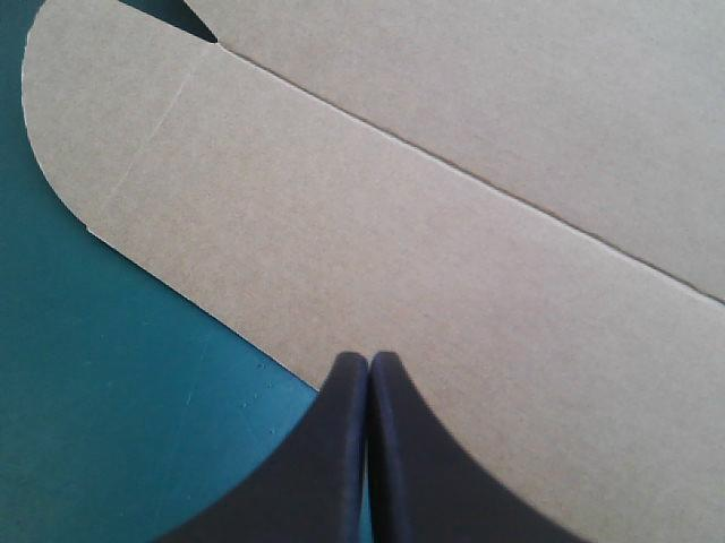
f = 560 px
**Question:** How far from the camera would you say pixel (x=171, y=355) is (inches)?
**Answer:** 8.6

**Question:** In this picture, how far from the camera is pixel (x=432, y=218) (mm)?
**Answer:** 234

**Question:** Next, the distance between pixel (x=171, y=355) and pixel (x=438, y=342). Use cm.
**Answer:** 10.3

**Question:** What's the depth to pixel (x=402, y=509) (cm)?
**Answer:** 6.6

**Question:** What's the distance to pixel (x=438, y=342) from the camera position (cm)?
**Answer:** 21.2

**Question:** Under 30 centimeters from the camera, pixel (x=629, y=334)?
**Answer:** Yes

